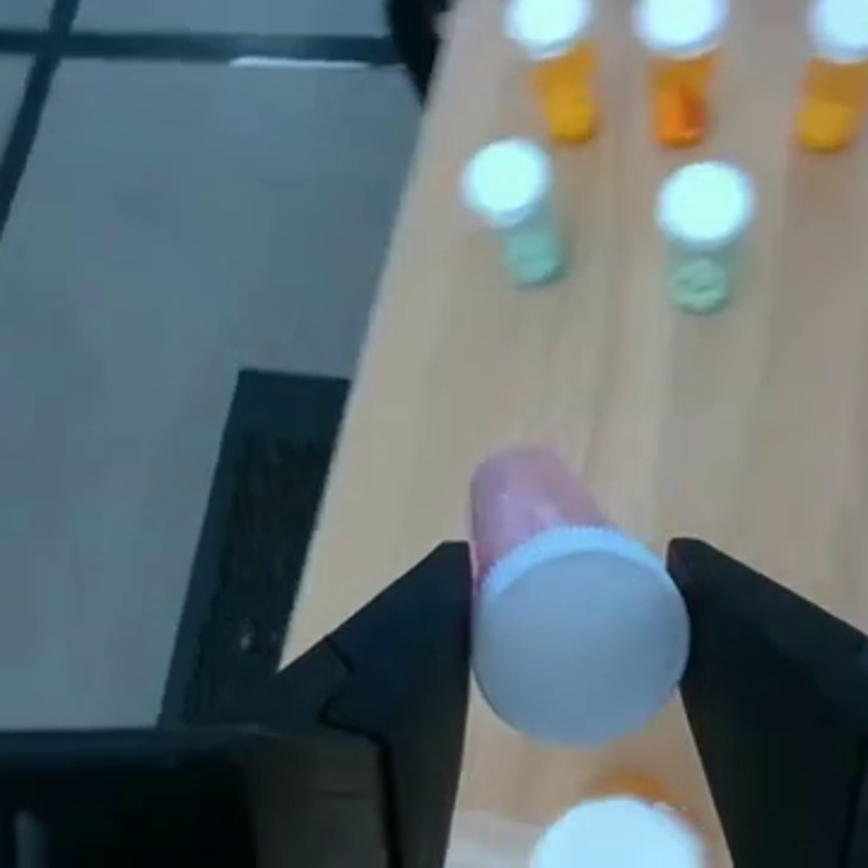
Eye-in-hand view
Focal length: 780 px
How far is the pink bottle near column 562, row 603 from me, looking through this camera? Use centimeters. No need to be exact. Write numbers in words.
Nine centimetres

